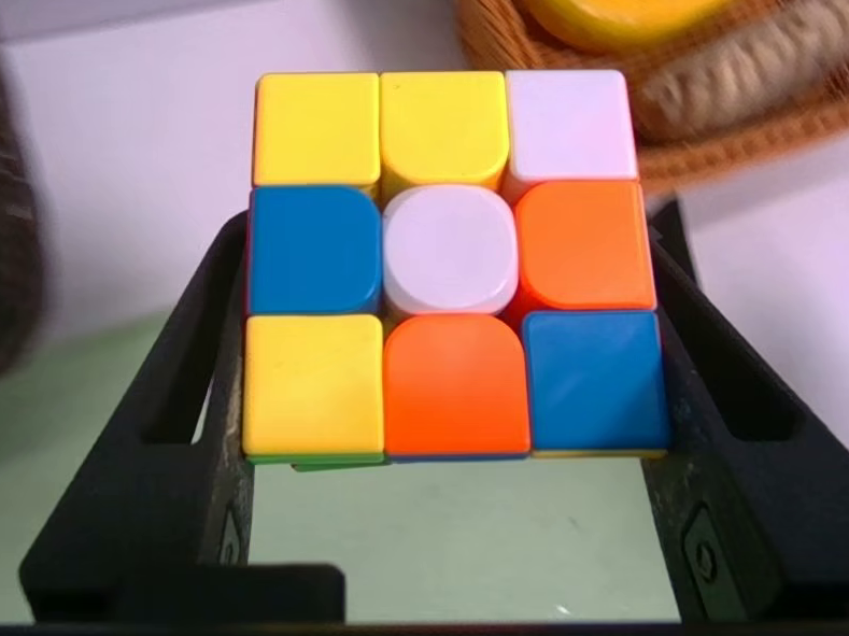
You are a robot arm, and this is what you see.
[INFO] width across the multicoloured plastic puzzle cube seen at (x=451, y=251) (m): 0.06
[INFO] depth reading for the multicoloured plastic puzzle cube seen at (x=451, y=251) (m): 0.10
